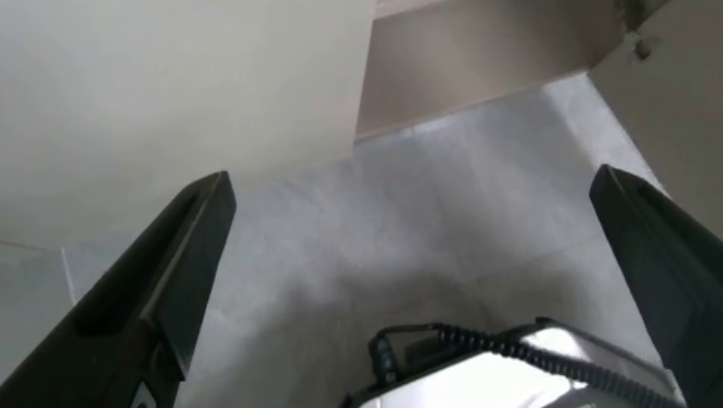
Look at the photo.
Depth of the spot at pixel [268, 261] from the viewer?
67.2 cm

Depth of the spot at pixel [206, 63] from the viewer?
30.3 cm

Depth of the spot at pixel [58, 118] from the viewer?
30.1 cm

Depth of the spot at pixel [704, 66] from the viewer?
50.2 cm

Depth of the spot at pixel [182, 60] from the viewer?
29.0 cm

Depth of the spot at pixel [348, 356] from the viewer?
66.4 cm

